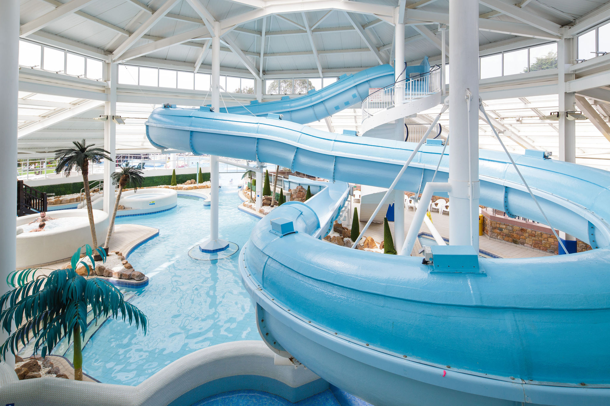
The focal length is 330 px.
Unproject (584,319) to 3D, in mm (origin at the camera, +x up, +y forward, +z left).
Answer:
(-701, 1987, -1685)

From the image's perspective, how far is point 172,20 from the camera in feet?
39.9

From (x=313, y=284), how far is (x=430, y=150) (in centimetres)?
392

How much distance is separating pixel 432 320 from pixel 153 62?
15.2 metres

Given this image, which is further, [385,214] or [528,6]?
[385,214]

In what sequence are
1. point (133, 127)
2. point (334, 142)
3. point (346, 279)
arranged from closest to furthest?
point (346, 279) < point (334, 142) < point (133, 127)

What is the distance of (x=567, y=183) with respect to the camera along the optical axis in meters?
3.82

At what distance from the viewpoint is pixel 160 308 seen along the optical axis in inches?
297

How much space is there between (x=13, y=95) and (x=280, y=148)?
14.0 ft

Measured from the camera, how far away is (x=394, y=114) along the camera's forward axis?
768cm

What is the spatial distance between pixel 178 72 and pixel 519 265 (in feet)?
51.7

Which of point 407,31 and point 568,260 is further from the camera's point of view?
point 407,31

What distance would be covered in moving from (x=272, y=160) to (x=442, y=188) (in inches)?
173

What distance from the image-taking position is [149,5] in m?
10.7

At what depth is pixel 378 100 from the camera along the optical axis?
32.6 feet

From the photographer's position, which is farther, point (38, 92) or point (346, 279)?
point (38, 92)

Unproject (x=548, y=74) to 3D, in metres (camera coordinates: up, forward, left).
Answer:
(3.55, 9.10, -6.71)

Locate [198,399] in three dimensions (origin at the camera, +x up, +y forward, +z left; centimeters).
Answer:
(-298, 500, 162)

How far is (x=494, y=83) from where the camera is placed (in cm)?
1008

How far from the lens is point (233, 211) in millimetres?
18031

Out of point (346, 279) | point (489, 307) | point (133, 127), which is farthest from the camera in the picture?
point (133, 127)

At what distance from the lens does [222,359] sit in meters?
5.14

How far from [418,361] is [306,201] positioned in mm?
6090
